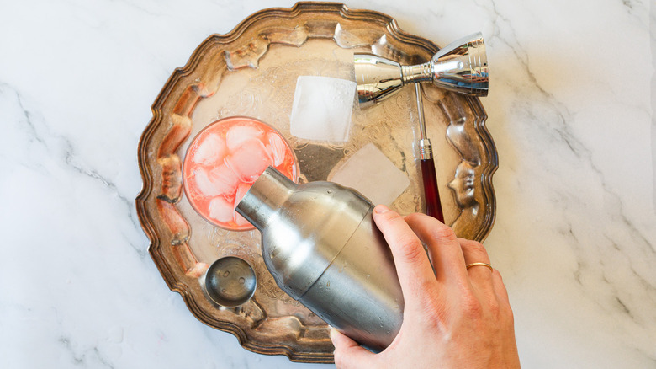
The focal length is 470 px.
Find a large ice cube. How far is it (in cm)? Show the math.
Location: (372, 175)
Opposite edges: (344, 163), (404, 189)
Span in pixels = sqrt((404 - 344)^2 + (189 - 163)^2) = 65 px
True span: about 5.9 cm
Depth = focal length * true span / span in pixels = 470 * 5.9 / 65 = 42.7 cm
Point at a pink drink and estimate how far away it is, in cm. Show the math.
Location: (231, 167)
Opposite edges: (193, 208), (268, 125)
Span in pixels = sqrt((268 - 193)^2 + (208 - 125)^2) = 112 px
True span: about 9.5 cm
Depth = focal length * true span / span in pixels = 470 * 9.5 / 112 = 39.9 cm
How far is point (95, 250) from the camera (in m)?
0.433
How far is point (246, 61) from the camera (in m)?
0.423
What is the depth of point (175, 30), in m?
0.441
